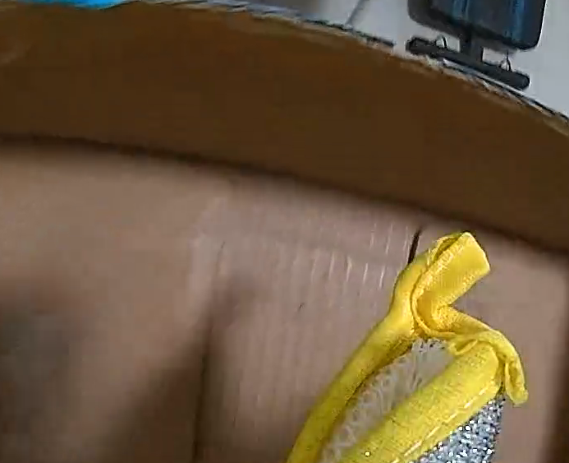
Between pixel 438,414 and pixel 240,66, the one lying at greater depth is pixel 240,66.
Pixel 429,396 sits 79 mm from the camera.
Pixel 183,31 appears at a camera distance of 117 mm.
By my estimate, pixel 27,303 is 175 mm from the camera.
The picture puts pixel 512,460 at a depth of 209 mm.
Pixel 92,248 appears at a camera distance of 182 mm.
